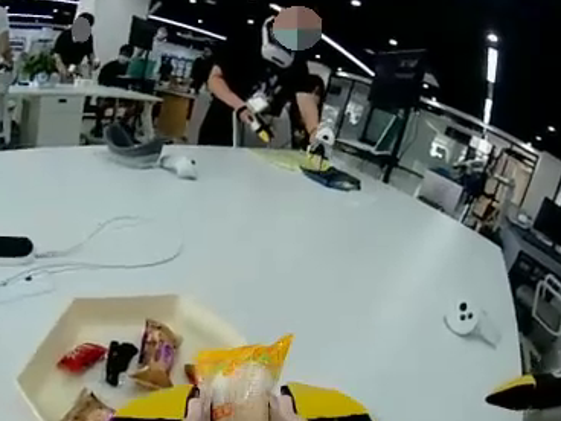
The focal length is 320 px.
the depth at the tray at x=58, y=351?
A: 0.21 m B: 0.30 m

A

farther from camera: the white desk at x=314, y=250 or the point at x=430, y=116?
A: the white desk at x=314, y=250 B: the point at x=430, y=116

B

What's the z-distance of the point at x=96, y=139 from the camera?
A: 3.00 m B: 0.62 m C: 1.37 m D: 0.28 m

A

between the point at x=387, y=308 and the point at x=497, y=286 which is further from camera
A: the point at x=497, y=286 B: the point at x=387, y=308

A

Tell me the distance between the tray at x=58, y=351 and the point at x=359, y=192.
A: 2.45 m B: 1.14 m C: 0.53 m

B

What distance is the point at x=215, y=144 from the camera at?
A: 1.45 m B: 0.83 m C: 2.54 m D: 4.47 m

A

